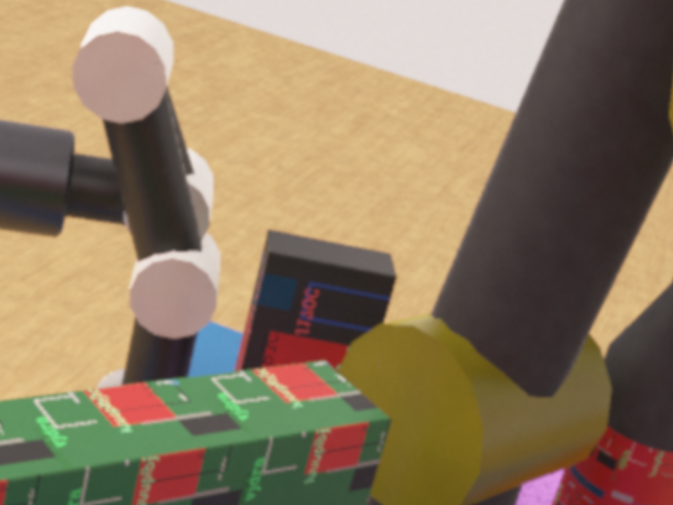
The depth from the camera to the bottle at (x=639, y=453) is 78.6 centimetres.
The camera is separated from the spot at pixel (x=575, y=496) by 81.8 centimetres.
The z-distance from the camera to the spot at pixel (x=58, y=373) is 264.1 centimetres.
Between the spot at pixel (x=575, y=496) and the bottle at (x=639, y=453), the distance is 5.5 centimetres.
